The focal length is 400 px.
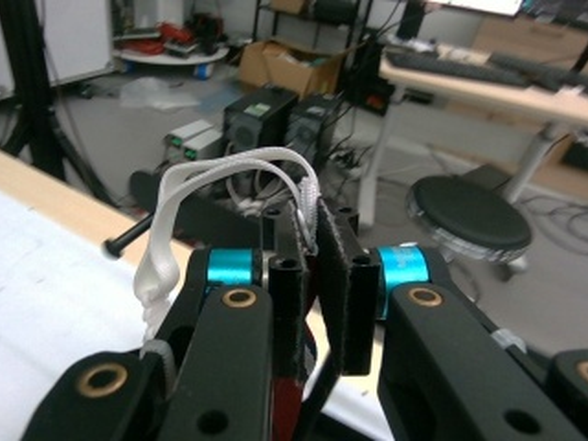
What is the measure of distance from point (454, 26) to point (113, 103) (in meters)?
1.896

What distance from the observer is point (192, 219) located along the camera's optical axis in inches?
7.22

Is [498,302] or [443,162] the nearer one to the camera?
[498,302]

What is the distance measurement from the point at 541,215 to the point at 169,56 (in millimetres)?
2403

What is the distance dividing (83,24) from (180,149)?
3.611 ft

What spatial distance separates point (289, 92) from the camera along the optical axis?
1747mm

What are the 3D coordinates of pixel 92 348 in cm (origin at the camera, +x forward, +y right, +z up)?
(31.3, -16.4, -10.4)

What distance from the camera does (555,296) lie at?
1580 mm

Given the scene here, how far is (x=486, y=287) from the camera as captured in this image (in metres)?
1.541

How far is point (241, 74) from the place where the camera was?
2.643 metres

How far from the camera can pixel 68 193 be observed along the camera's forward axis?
492 millimetres

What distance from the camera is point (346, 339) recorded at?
0.276 feet

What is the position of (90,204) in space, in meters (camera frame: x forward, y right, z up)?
(0.483, -0.255, 0.020)

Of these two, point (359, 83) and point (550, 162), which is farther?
point (359, 83)

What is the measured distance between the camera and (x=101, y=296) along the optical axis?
355 millimetres

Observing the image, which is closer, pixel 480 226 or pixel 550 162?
pixel 480 226

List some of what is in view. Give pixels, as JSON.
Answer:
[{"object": "white elastic strap", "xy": [179, 197]}]

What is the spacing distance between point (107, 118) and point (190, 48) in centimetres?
97.0
